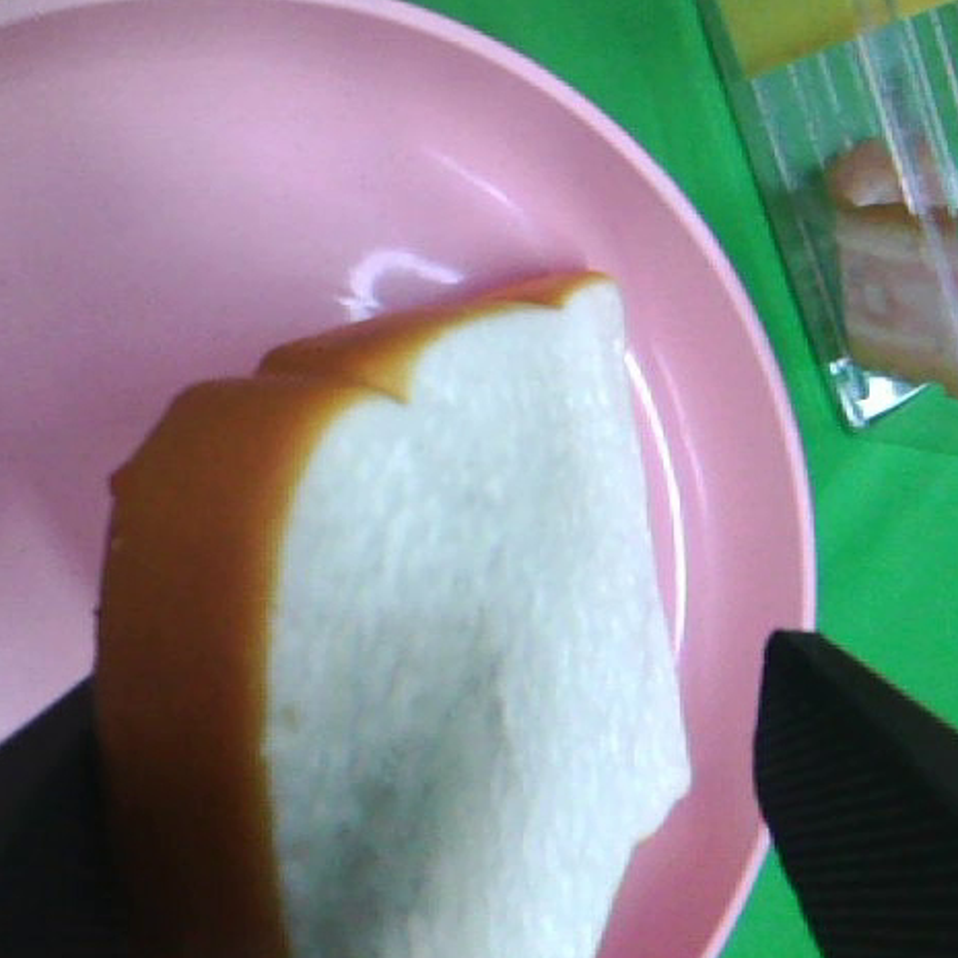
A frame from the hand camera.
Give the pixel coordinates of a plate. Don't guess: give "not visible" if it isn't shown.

[23, 301]

